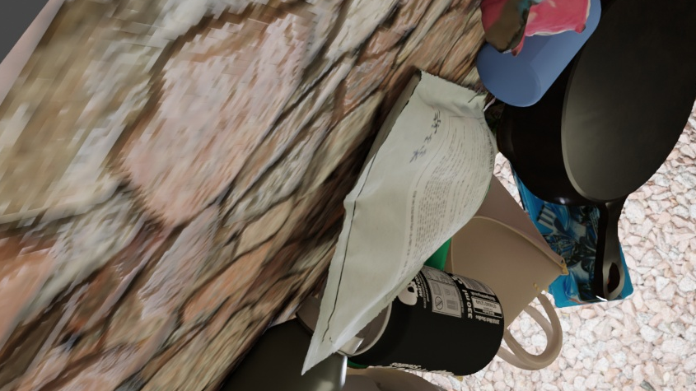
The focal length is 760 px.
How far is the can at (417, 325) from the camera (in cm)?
58.1
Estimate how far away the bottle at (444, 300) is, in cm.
66.1
